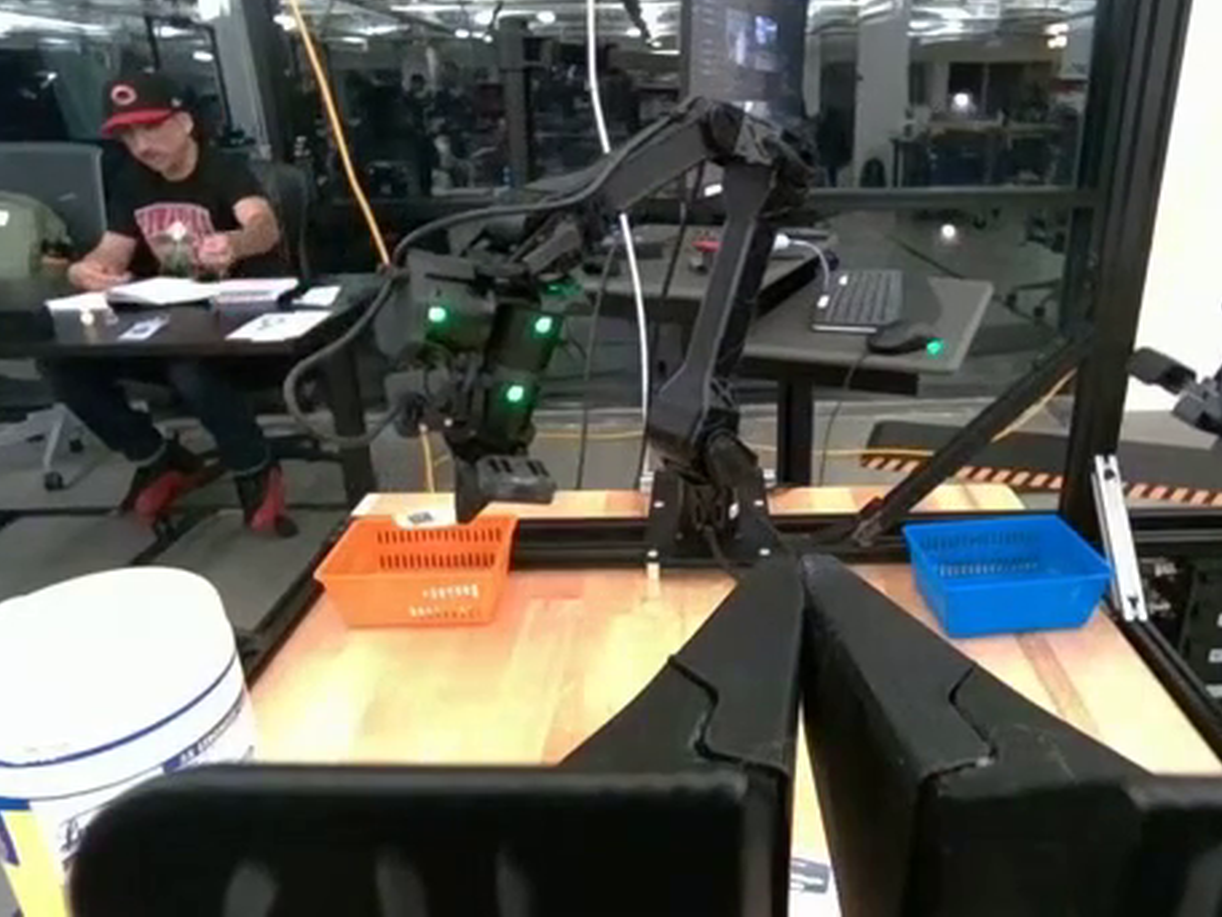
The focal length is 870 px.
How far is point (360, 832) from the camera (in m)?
0.035
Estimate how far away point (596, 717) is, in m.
0.629
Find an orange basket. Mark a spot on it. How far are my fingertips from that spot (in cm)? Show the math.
Where the fingertips would meet: pixel (800, 595), depth ≈ 11.0 cm
Orange basket: pixel (405, 577), depth ≈ 73.0 cm
Ahead = object depth − fingertip depth = 73.0 − 11.0 = 62.0 cm
Right of the fingertips ≈ -27.5 cm
Down from the fingertips ≈ 9.4 cm
Straight-line distance = √(ahead² + right² + down²) = √(62.0² + (-27.5)² + 9.4²) = 68.5 cm
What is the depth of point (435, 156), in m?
3.248
